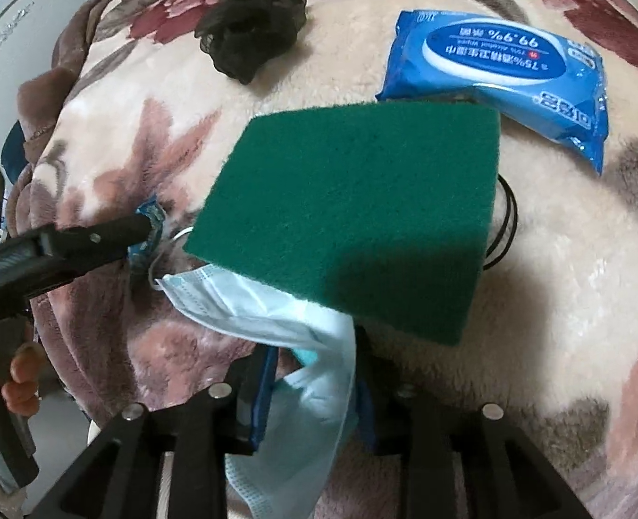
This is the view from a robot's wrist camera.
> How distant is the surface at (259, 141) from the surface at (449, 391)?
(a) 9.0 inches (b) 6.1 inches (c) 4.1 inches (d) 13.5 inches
b
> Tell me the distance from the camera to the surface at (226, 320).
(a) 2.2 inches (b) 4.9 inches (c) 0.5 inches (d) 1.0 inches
b
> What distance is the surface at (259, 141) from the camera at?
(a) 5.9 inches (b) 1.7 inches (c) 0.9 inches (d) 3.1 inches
a
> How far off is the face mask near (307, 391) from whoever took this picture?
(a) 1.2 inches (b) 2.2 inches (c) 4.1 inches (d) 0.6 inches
c
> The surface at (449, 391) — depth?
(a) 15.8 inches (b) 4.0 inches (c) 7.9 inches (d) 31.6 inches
b
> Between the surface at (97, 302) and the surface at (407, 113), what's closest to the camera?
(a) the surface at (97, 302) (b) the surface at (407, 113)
b
